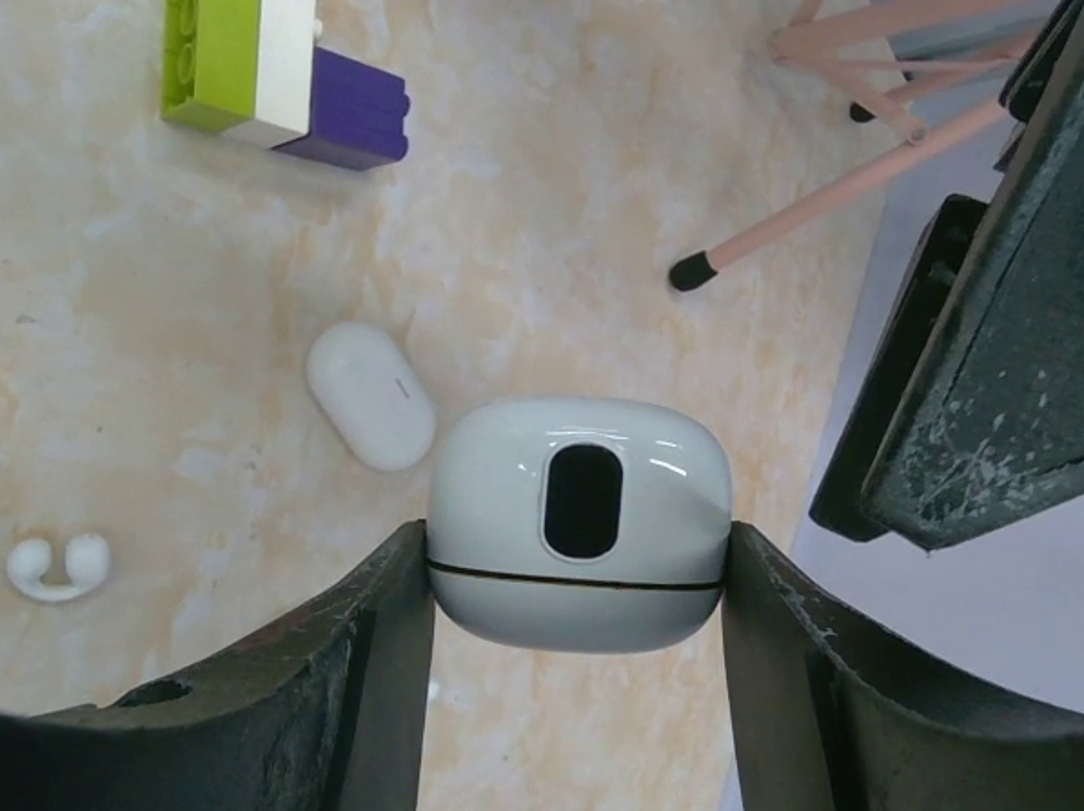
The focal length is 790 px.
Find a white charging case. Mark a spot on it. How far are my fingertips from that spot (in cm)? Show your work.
Where the fingertips would meet: at (584, 549), depth ≈ 14.9 cm
White charging case: at (580, 499), depth ≈ 12.8 cm
Forward = object depth − fingertip depth = 12.8 − 14.9 = -2.1 cm
Right of the fingertips ≈ 0.0 cm
Down from the fingertips ≈ -1.1 cm
Distance = √(forward² + right² + down²) = √((-2.1)² + 0.0² + (-1.1)²) = 2.4 cm
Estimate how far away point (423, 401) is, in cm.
33.6
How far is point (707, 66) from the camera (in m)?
0.495
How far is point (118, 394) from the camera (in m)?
0.268
